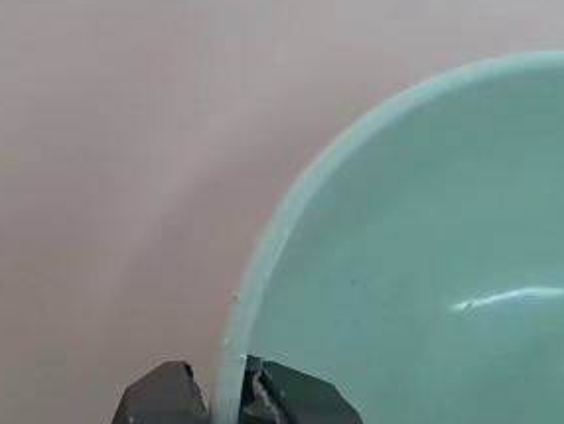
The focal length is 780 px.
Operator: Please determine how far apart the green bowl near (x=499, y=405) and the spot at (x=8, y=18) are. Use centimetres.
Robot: About 12.4 centimetres
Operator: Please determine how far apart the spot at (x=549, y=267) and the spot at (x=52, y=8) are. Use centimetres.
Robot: About 11.3 centimetres
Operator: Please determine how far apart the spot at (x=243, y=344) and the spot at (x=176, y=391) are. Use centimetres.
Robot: About 1.1 centimetres
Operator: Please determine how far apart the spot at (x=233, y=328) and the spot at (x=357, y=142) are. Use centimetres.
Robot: About 2.6 centimetres
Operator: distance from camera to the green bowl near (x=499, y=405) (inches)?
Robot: About 5.3 inches
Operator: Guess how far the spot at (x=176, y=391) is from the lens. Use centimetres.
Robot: About 7.7 centimetres
